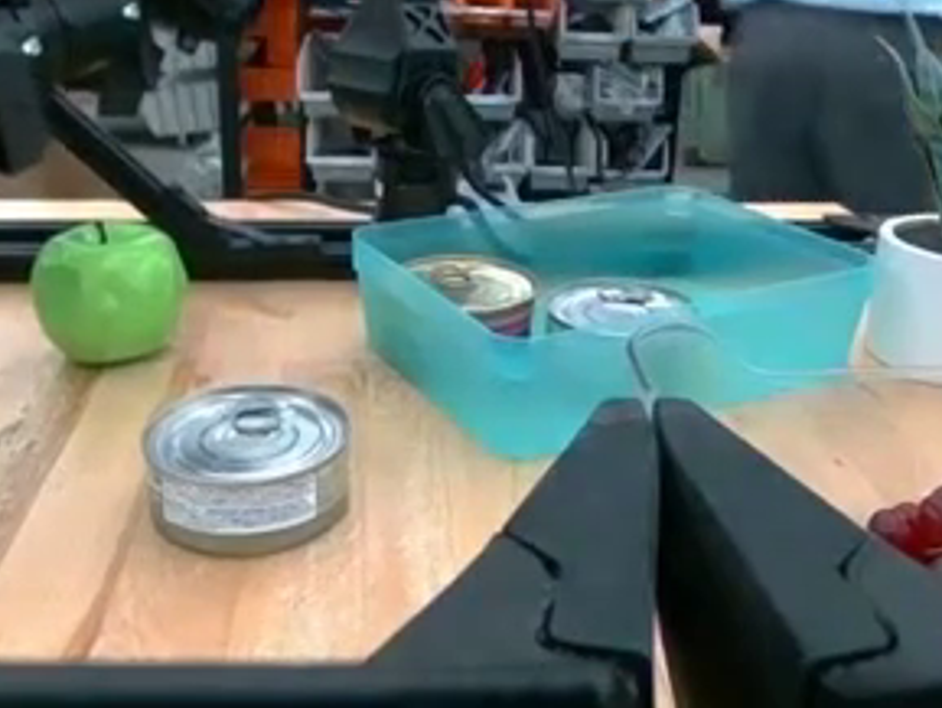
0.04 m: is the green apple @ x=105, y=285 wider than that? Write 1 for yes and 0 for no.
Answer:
1
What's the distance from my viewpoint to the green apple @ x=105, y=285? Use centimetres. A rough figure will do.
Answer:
Approximately 55 cm
